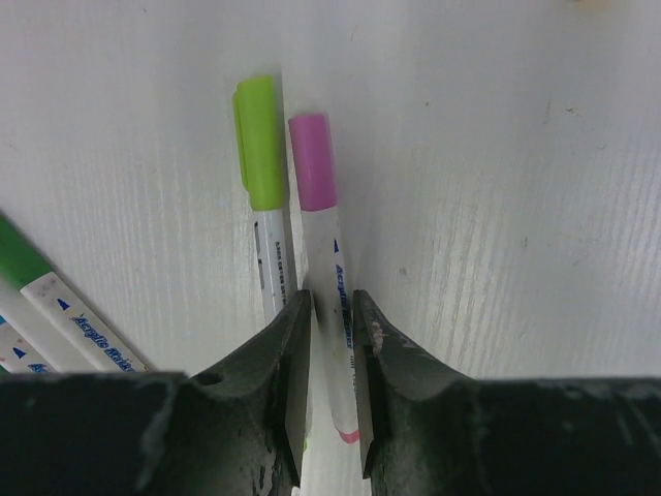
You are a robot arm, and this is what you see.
Along the viewing direction, how far away is the spot at pixel (154, 44)? Measure in cm.
Answer:
about 13.2 cm
Along the viewing direction, how far away is the spot at pixel (200, 281)? Measure in cm.
Answer:
about 15.2 cm
Along the viewing direction, how far away is the spot at pixel (472, 151)? Measure in cm.
Answer:
about 13.4 cm
Along the viewing direction, how far away is the spot at pixel (6, 168)? Measure in cm.
Answer:
about 14.6 cm
Along the viewing direction, how far away is the spot at pixel (516, 183)? Measure in cm.
Answer:
about 13.6 cm
